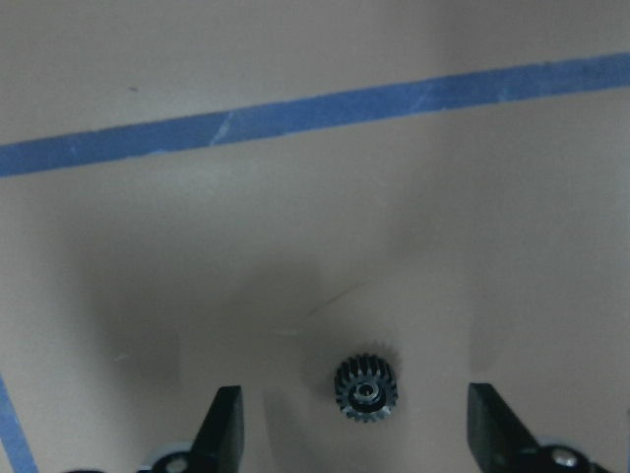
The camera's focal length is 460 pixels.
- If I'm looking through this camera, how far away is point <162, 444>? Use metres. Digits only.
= 0.177
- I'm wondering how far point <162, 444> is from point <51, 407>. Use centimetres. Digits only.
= 4.4
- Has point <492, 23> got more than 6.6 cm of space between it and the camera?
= yep
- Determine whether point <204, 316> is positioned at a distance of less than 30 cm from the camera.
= yep
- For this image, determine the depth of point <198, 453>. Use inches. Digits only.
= 4.4
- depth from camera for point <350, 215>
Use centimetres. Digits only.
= 15.1
